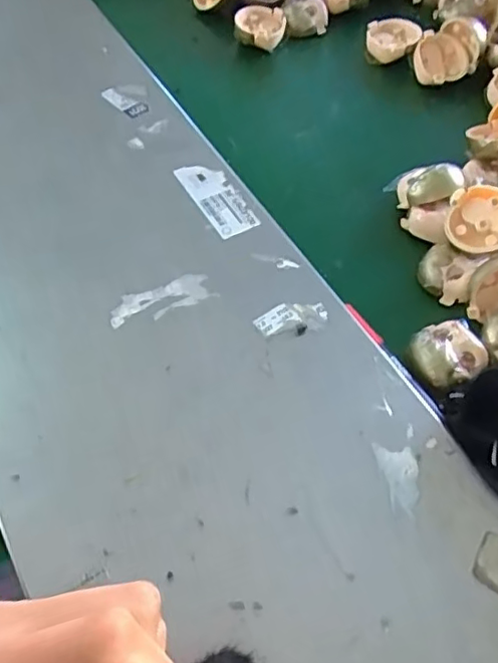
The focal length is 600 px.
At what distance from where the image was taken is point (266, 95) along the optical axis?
550 mm

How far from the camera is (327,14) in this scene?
1.996 feet

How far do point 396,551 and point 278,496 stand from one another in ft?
0.218

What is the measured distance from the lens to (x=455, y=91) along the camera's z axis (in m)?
0.556

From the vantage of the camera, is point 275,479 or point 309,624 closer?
point 309,624

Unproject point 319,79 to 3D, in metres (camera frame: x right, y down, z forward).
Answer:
(0.066, -0.234, 0.566)

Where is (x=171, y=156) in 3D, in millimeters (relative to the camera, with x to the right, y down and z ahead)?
(-61, -138, 475)

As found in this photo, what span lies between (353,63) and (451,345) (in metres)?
0.333

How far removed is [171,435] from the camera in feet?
1.121

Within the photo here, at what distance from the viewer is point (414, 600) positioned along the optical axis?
29.8 cm

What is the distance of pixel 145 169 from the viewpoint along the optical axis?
468 millimetres

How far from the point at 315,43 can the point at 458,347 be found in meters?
0.371

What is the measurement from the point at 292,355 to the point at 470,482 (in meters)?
0.125

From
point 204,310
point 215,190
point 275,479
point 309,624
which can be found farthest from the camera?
point 215,190

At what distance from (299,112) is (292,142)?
0.106 ft

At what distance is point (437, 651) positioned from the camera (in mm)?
286

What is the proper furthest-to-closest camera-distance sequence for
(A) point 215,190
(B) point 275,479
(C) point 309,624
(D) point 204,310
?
(A) point 215,190
(D) point 204,310
(B) point 275,479
(C) point 309,624

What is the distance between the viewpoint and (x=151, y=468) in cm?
33.1

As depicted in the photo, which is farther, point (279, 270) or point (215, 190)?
point (215, 190)

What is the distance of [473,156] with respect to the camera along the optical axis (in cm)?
48.3

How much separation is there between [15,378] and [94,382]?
5.2 cm

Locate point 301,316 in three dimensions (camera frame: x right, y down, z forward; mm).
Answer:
(34, -9, 391)

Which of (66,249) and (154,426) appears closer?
(154,426)
